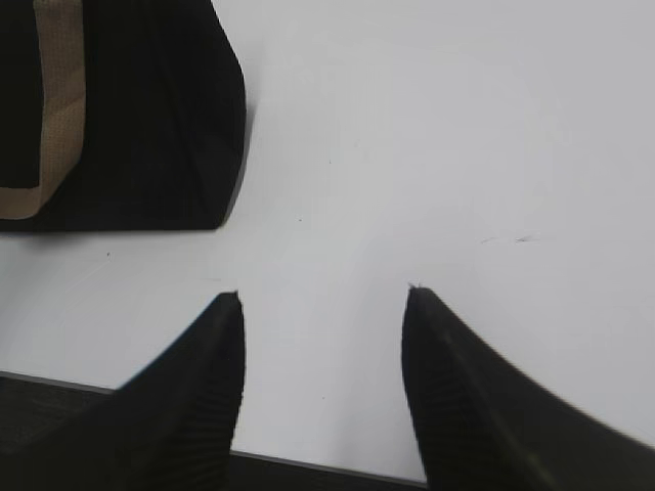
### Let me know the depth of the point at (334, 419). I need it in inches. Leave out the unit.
13.1

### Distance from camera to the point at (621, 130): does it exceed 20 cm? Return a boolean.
true

